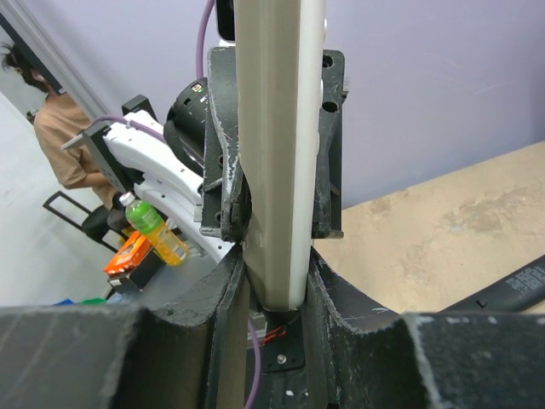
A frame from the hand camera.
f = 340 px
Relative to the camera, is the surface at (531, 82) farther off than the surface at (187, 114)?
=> Yes.
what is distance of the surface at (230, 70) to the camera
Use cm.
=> 16.8
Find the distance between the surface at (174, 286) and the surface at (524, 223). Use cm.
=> 70.7
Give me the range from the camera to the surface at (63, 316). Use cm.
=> 3.4
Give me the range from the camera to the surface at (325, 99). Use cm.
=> 16.7
